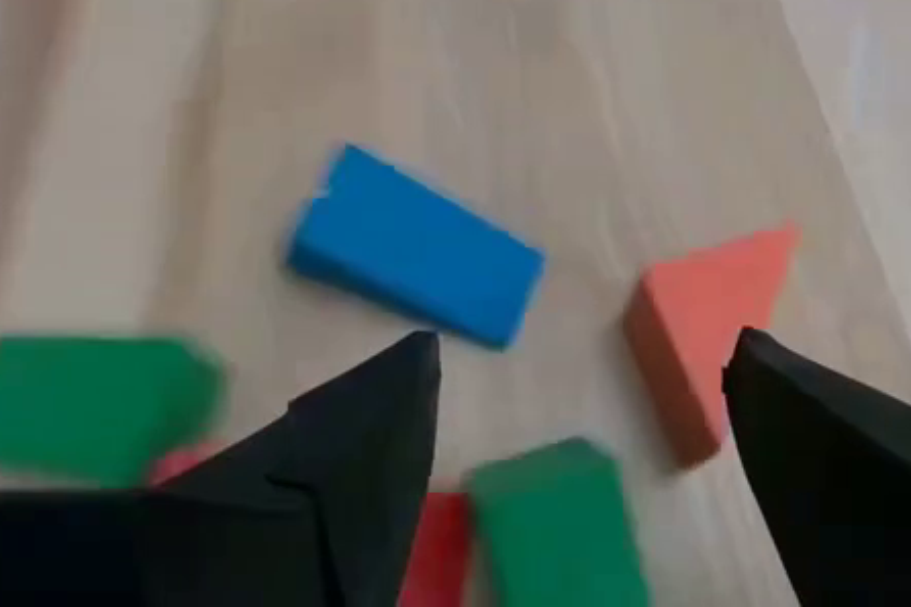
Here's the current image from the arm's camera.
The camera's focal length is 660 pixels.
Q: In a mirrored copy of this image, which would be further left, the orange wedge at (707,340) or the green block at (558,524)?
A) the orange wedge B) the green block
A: A) the orange wedge
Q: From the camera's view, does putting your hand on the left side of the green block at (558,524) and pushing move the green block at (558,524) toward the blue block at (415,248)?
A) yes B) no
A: B) no
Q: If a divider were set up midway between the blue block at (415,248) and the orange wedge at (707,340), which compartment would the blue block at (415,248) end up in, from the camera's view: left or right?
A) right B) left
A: B) left
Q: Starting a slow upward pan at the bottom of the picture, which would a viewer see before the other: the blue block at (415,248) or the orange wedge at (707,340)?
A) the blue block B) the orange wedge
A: B) the orange wedge
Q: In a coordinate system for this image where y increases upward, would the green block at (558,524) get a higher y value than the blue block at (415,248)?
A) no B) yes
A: A) no
